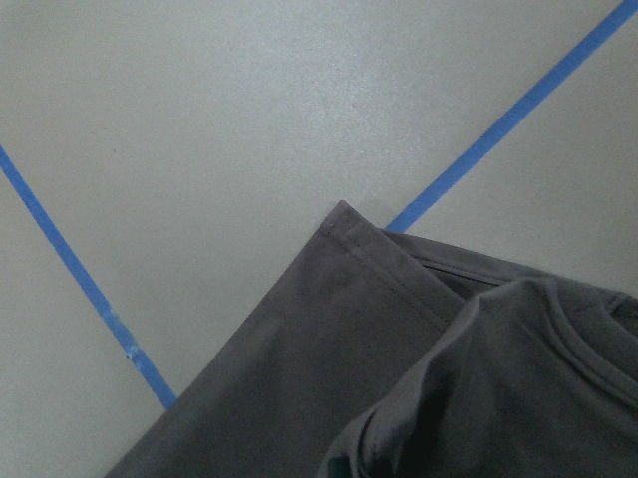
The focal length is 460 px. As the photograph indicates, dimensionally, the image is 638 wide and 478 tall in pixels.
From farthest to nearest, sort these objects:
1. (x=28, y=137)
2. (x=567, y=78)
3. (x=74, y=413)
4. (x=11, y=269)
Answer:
(x=28, y=137) > (x=11, y=269) > (x=74, y=413) > (x=567, y=78)

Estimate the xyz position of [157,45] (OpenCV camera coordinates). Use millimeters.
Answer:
(-124, -146, 350)

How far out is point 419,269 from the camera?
0.265 m

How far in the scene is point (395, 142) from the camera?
288 millimetres

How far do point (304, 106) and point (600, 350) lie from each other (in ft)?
0.730

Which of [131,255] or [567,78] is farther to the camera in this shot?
[131,255]

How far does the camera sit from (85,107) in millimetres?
353

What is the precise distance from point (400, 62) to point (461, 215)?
111 mm

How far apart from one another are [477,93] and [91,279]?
28.2cm

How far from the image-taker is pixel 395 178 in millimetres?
282

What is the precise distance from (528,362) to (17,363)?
0.326 metres

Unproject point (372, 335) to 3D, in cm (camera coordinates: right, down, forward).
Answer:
(3.0, 5.6, 26.4)

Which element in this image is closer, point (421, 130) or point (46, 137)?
point (421, 130)

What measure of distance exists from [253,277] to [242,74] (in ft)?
0.477

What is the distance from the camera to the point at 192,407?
0.280 meters

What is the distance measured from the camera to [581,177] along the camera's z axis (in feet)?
0.847

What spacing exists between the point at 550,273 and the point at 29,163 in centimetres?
37.2

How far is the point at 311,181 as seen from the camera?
11.57 inches

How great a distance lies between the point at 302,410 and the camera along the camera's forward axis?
0.264 metres

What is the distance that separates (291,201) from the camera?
29.4 cm

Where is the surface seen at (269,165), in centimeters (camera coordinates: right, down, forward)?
(-3.3, -4.7, 30.4)

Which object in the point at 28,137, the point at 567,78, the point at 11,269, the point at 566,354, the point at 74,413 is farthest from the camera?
the point at 28,137

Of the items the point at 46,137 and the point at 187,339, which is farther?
the point at 46,137
